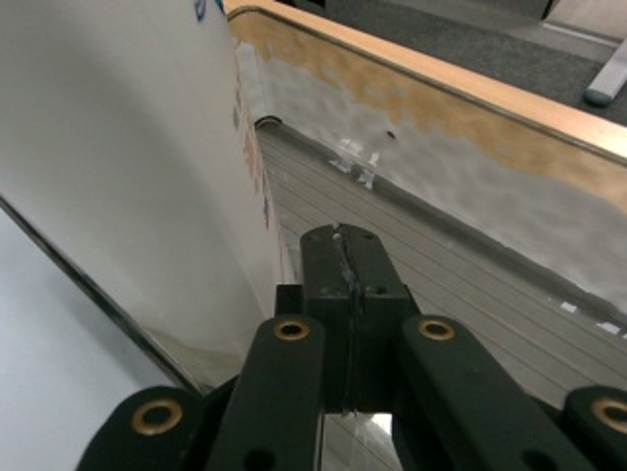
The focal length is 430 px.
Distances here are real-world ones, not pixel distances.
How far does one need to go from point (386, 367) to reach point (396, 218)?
0.525 feet

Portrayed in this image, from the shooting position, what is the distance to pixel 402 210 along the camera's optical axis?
235mm

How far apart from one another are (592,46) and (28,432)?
158.7 cm

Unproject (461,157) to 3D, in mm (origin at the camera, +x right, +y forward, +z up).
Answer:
(68, 199, 36)

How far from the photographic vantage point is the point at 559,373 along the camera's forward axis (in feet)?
0.607

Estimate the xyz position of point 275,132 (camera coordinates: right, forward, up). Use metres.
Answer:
(-0.025, 0.276, 0.067)

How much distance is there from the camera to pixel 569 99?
1.165 metres

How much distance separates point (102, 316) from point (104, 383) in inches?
1.39

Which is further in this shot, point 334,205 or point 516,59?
point 516,59

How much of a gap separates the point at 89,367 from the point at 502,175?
0.694 feet

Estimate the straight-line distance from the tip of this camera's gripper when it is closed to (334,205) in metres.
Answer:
0.131

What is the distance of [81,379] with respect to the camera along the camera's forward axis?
0.197 metres

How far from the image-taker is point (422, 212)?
0.767 ft

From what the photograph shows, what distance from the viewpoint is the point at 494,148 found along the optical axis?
18.2 centimetres

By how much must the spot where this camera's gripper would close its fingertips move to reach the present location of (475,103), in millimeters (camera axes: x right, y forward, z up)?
(60, 61, 60)

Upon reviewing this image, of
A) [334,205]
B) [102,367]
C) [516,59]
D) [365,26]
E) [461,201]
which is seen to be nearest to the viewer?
[102,367]

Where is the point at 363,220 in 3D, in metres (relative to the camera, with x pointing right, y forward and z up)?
(0.027, 0.234, 0.008)

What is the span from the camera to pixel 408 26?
1.401 meters

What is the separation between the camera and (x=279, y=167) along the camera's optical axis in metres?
0.259

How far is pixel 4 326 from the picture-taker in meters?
0.215

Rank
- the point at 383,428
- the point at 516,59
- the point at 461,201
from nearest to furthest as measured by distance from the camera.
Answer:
the point at 383,428, the point at 461,201, the point at 516,59

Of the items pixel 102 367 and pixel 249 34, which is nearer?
pixel 102 367

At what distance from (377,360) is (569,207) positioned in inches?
5.56

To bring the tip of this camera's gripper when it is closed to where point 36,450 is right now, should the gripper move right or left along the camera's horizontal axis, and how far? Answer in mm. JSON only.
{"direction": "left", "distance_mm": 127}

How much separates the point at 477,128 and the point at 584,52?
1.395 meters

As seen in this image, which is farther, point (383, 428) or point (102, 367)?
point (102, 367)

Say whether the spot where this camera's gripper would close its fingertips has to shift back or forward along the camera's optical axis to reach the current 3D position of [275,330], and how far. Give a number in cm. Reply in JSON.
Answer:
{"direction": "back", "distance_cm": 4.2}
